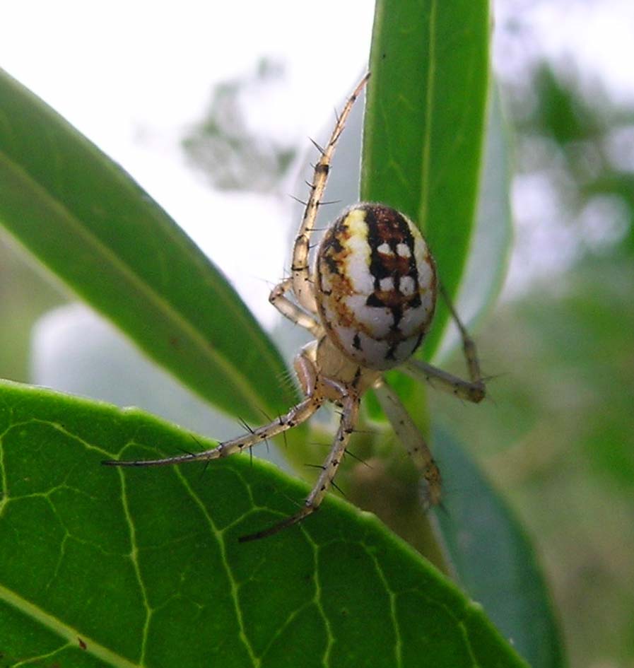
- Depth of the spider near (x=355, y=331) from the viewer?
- 0.045 m.
